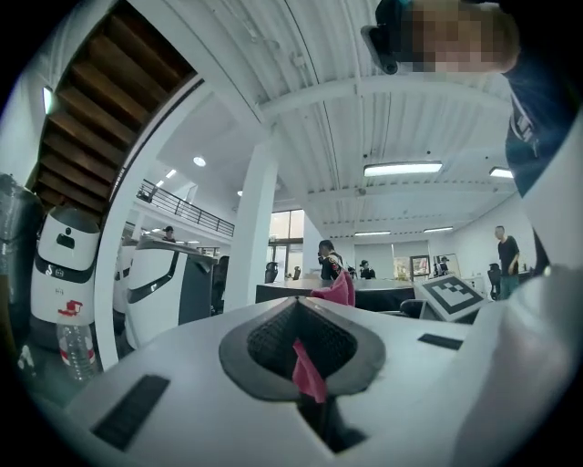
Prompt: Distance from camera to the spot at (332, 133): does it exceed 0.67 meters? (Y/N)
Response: Y.

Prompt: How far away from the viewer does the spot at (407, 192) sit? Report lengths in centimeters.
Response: 226.8 centimeters.

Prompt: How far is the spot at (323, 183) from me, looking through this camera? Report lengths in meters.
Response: 2.629 meters.

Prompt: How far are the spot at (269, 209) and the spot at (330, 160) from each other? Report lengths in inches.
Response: 56.0 inches.

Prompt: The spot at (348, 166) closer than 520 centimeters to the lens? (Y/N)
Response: Y.

